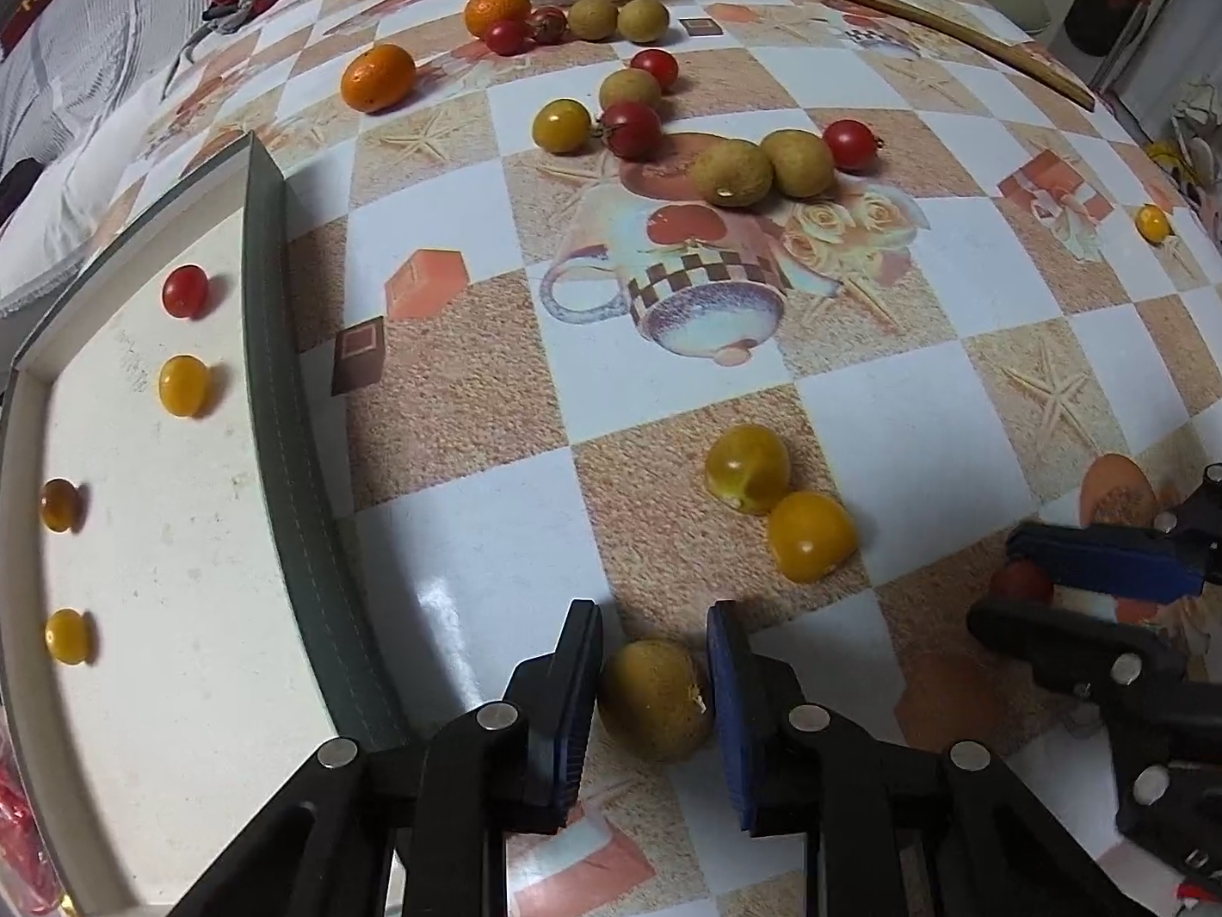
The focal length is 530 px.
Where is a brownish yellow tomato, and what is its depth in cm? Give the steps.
Position in the image: (814, 538)
Endpoints: (783, 497), (832, 571)
Apparent span = sqrt((832 - 783)^2 + (571 - 497)^2) = 89 px
Real span: about 2.1 cm
Depth = focal length * real span / apparent span = 530 * 2.1 / 89 = 12.5 cm
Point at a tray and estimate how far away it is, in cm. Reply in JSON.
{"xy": [236, 651], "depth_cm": 11.8}
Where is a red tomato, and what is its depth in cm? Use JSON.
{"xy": [628, 122], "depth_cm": 15.8}
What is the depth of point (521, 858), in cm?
10.9
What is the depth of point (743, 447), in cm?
12.4
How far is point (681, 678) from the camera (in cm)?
10.5
